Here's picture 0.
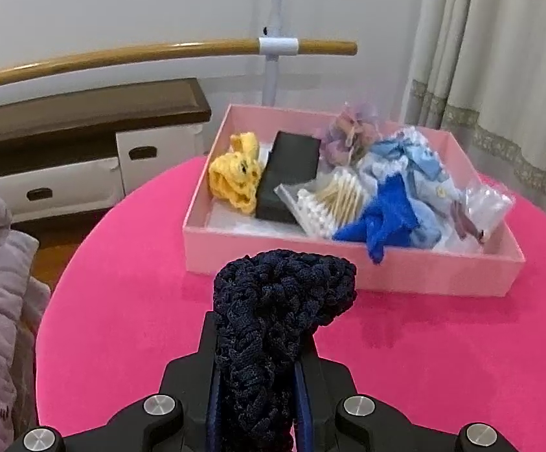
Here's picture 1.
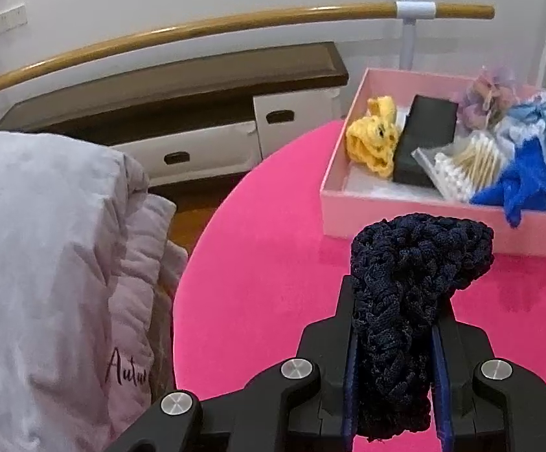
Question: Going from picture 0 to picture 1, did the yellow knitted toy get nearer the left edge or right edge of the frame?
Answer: right edge

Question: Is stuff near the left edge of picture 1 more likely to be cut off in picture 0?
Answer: yes

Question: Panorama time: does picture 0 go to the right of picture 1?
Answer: yes

